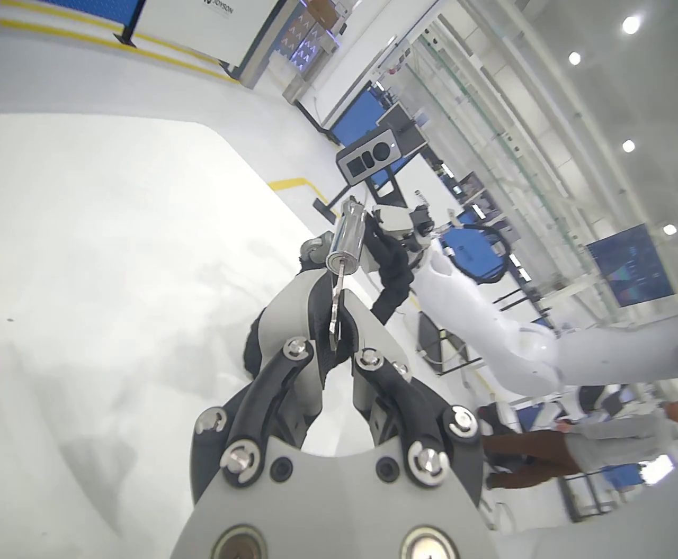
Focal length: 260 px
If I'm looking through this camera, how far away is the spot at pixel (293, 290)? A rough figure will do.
0.11 meters.
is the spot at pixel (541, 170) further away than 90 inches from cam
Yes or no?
yes
